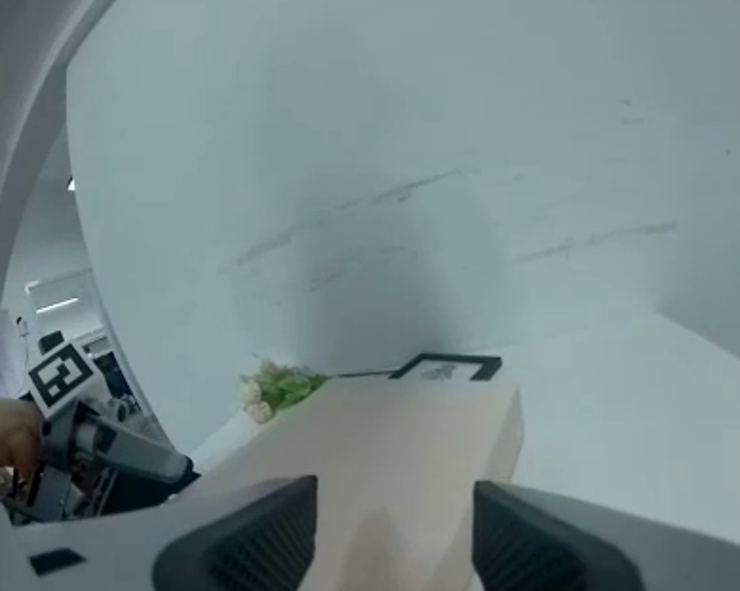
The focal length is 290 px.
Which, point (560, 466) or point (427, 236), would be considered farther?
point (427, 236)

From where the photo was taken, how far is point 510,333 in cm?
43.7

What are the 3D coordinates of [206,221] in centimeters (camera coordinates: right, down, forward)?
(-34.4, -16.2, 57.0)

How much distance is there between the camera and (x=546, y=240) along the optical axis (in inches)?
15.56

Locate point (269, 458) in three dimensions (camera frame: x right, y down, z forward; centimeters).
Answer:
(-7.7, 11.8, 18.6)

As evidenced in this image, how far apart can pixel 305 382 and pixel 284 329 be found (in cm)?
13.7

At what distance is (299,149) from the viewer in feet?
1.585

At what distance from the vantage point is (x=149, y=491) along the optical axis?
16.2 cm

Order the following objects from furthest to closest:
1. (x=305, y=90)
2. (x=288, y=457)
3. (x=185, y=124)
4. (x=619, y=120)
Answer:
(x=185, y=124) > (x=305, y=90) > (x=619, y=120) > (x=288, y=457)

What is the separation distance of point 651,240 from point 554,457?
0.396 metres

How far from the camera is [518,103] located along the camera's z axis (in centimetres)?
37.0

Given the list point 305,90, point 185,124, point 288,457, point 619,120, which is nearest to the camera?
point 288,457

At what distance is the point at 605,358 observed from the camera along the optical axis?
0.305 metres

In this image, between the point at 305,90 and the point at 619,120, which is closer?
the point at 619,120

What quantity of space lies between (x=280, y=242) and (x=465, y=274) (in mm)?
335

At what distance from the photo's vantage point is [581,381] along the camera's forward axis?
11.14 inches

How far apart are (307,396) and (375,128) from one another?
464 millimetres

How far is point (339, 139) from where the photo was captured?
461 mm

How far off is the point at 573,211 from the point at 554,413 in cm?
30.6

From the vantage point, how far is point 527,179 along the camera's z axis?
38.8 centimetres

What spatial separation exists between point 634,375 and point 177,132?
91.4 centimetres

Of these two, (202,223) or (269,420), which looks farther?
(202,223)

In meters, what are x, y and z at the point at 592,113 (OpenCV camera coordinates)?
(0.329, -0.294, 0.336)
